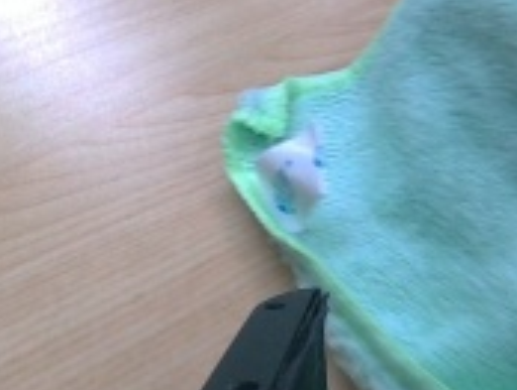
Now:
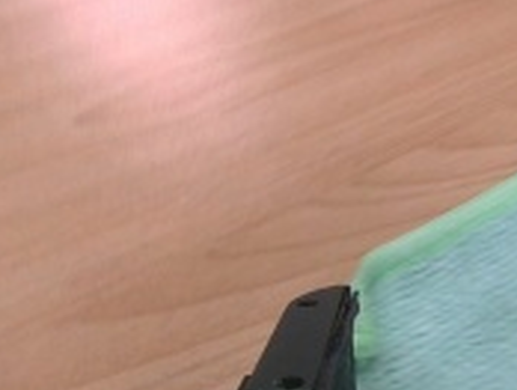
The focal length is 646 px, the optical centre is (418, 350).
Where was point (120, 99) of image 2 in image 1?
out of view
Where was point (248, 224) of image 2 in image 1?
[18, 163]
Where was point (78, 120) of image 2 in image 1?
out of view
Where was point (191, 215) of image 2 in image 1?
out of view
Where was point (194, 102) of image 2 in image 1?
out of view
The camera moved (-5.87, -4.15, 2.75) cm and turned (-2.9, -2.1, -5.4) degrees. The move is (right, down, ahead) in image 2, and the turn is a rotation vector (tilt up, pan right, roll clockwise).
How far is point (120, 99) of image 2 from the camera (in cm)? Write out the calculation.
Match in image 1: out of view, so can't triangulate
Depth ≈ 16.6 cm
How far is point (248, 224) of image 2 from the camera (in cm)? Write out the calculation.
Match in image 1: (18, 163)
Lens distortion: small
Corrected for the turn = (18, 163) rotated by (2.9, 2.1, 5.4) degrees = (64, 96)
Disparity in x = 64 − 248 = -184 px
Pixels from centre = 64 − 418 = -354 px
Depth = (focal length × move right − pixels from centre × move ahead) ÷ disparity = (646 × (-5.87) − (-354) × 2.75) ÷ (-184) = (-3792.02 − (-973.5)) ÷ (-184) = -2818.52 ÷ (-184) = 15.3 cm
